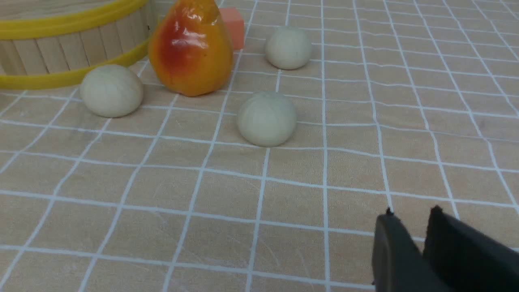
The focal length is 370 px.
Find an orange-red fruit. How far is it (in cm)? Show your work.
Pixel: (190, 49)
Opposite edges: (155, 30), (233, 61)
Size in the image = sqrt((233 - 155)**2 + (61 - 30)**2) = 84 px
True size ~ 7.7 cm
Distance = focal length * true size / size in the image = 370 * 7.7 / 84 = 33.9 cm
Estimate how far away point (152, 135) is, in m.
0.32
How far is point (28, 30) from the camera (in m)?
0.33
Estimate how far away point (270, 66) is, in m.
0.42
